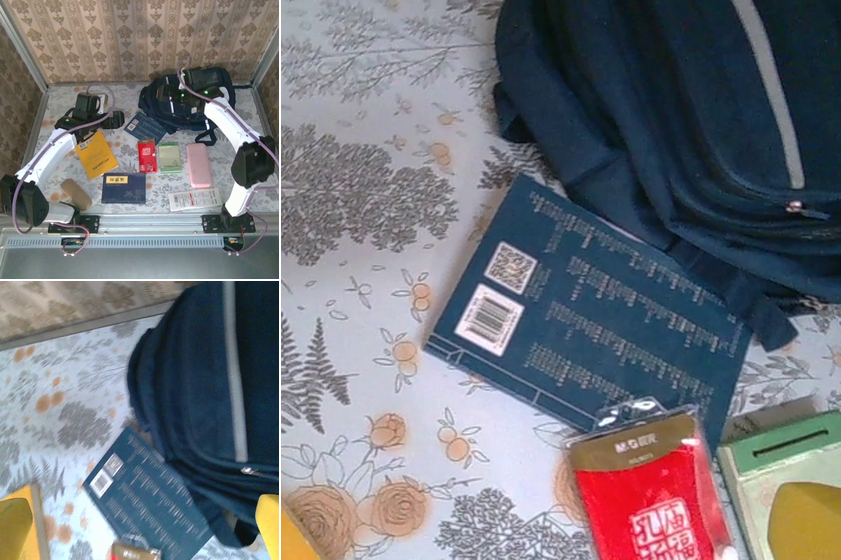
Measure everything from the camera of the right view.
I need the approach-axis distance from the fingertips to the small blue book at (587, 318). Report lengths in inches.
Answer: 8.8 in.
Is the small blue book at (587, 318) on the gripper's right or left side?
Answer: Right.
